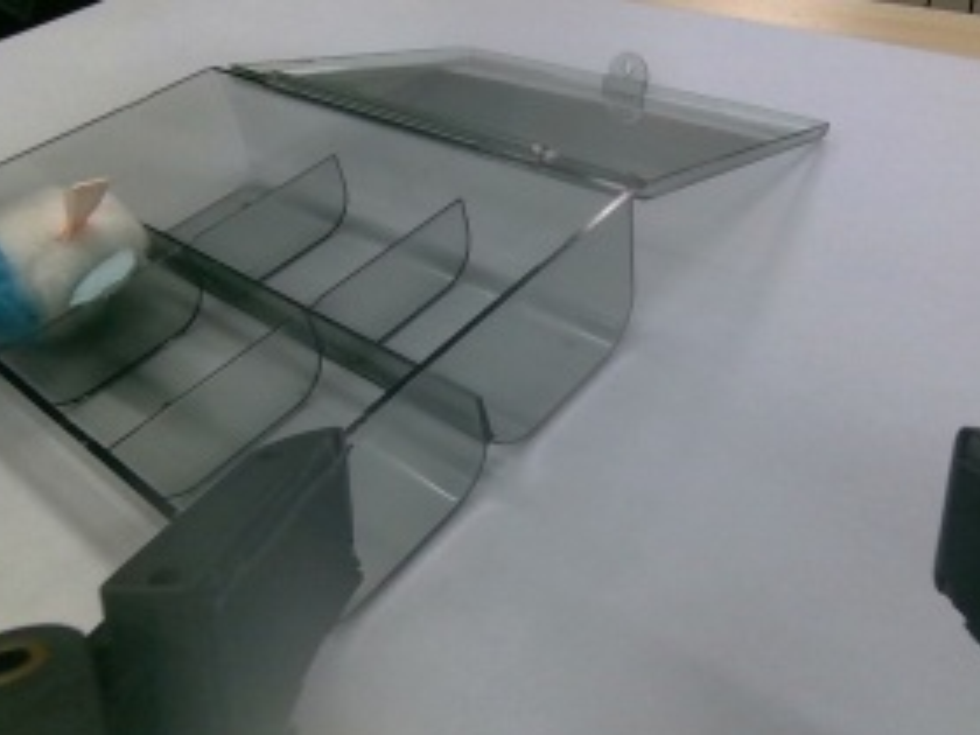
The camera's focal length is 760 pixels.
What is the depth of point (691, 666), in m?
0.15
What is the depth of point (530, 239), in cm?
22.1
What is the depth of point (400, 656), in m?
0.15
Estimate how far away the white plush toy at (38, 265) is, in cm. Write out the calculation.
Actual size ≈ 3.0 cm
Edge pixels: (11, 209), (62, 312)
Apparent size = √((62 - 11)² + (312 - 209)²) = 115 px
Distance from the camera = focal length × actual size / apparent size = 760 × 3.0 / 115 = 19.8 cm
